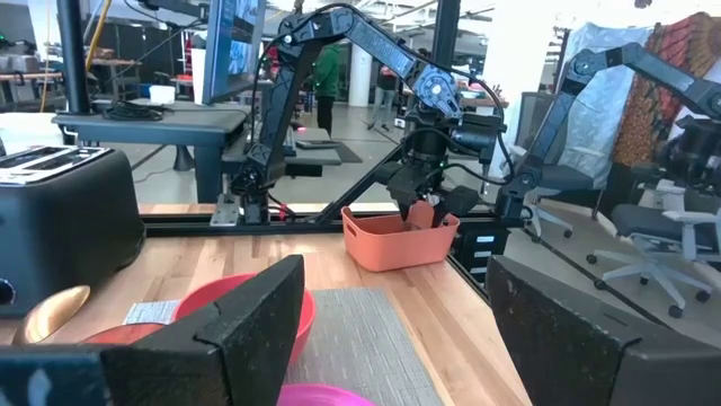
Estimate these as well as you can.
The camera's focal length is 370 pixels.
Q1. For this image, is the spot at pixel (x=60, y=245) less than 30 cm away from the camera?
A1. no

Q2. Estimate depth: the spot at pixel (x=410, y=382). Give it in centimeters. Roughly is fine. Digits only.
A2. 41

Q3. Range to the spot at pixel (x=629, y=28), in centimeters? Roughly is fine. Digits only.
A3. 306

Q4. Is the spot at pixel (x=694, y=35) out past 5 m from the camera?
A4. no

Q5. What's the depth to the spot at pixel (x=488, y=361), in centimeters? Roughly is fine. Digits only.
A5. 46

